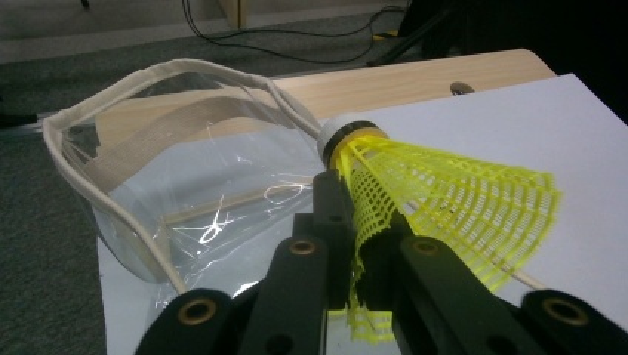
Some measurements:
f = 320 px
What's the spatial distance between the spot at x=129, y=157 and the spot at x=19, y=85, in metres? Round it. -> 1.35
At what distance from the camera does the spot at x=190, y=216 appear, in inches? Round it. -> 13
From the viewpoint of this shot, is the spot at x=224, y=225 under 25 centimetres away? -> No
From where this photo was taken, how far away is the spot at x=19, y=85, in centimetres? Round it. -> 116
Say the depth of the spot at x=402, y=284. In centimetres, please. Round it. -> 7
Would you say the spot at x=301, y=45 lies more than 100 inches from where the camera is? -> No
